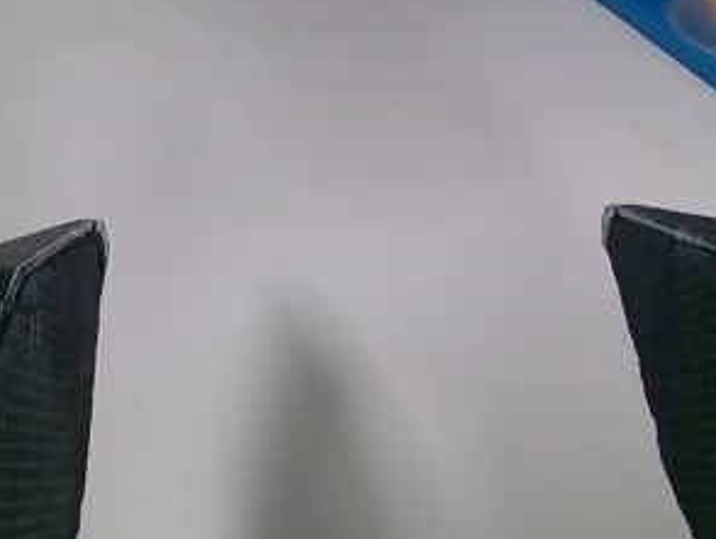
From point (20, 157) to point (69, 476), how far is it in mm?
119

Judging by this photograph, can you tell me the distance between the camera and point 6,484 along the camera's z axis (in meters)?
0.068

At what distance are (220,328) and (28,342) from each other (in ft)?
0.306

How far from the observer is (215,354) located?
0.164 m

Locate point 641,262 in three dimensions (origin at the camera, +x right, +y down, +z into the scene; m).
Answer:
(0.028, -0.001, 0.097)

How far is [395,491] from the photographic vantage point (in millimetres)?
152

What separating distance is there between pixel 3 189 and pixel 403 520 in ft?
0.324

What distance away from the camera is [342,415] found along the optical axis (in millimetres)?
160

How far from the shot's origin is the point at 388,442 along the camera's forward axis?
0.158 m

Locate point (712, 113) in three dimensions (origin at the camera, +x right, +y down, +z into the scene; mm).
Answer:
(81, -36, 225)

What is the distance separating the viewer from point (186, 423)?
0.156 meters

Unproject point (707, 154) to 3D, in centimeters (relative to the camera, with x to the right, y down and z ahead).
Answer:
(7.7, -2.5, 21.7)

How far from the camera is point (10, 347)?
0.233ft

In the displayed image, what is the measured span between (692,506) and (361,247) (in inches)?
4.02

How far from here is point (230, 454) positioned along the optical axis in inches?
6.02

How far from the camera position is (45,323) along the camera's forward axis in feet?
0.262
